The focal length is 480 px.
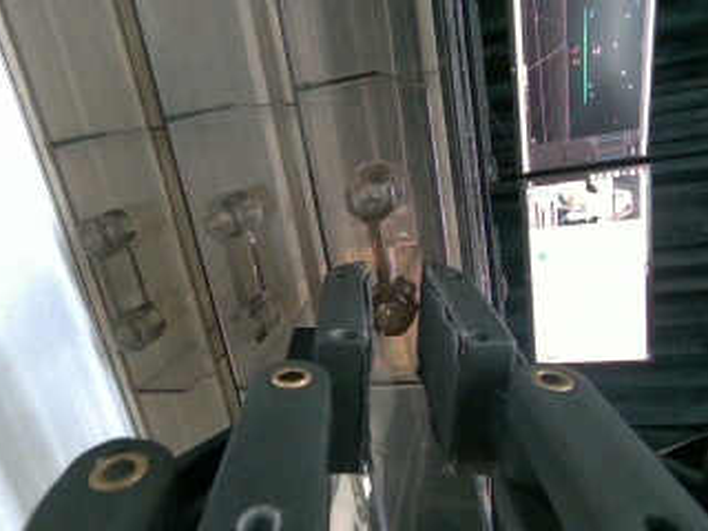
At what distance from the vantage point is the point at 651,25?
1.282m

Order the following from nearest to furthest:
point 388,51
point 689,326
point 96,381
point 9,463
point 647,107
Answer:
1. point 388,51
2. point 9,463
3. point 96,381
4. point 647,107
5. point 689,326

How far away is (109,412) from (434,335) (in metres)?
0.097

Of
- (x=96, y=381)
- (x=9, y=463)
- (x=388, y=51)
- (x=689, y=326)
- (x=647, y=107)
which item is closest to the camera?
(x=388, y=51)

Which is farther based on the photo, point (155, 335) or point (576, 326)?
point (576, 326)

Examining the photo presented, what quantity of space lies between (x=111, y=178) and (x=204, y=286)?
3.5 centimetres

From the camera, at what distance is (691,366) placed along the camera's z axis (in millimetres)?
1735

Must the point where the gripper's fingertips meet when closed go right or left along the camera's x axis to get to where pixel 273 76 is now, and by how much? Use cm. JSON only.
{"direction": "left", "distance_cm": 2.2}

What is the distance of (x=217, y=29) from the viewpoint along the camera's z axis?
101 mm

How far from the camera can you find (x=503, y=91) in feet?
4.715

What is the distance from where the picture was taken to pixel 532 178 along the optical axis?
4.562ft

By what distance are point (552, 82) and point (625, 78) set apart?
0.187 m

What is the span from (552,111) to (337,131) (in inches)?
57.31

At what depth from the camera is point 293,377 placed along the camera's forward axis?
68 millimetres

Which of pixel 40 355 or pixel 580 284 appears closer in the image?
pixel 40 355

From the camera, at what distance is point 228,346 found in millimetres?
112

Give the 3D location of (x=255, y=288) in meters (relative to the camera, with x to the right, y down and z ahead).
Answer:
(-0.022, 0.005, 0.106)

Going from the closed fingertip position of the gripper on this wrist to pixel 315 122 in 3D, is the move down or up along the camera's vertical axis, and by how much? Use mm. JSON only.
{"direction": "up", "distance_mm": 32}

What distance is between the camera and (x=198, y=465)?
0.061 m

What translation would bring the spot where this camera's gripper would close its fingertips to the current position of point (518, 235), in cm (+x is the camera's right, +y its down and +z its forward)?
(47.8, -9.5, 131.5)

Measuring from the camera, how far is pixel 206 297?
0.396ft

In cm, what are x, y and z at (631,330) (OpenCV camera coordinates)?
(80.8, 19.0, 141.0)

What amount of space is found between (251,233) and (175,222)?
20mm

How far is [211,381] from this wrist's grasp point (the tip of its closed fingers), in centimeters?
4.6

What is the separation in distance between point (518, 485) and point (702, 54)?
6.380 ft

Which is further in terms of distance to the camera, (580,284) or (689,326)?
(689,326)

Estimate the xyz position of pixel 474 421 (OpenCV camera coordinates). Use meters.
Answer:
(0.020, 0.025, 0.078)
